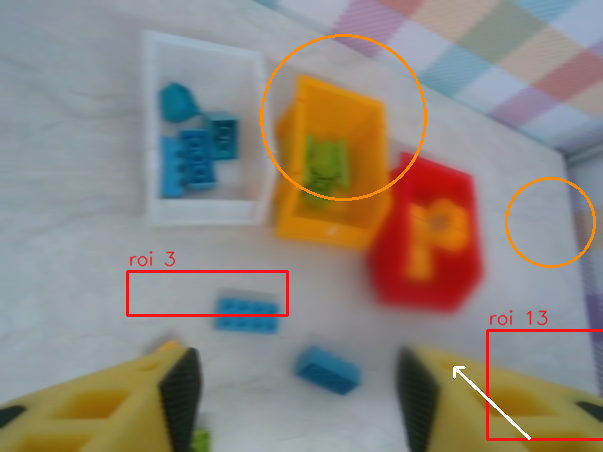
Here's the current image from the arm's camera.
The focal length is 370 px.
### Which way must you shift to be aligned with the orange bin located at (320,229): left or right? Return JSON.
{"estimate": "right"}

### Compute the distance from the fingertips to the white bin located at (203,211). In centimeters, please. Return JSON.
{"estimate_cm": 28.9}

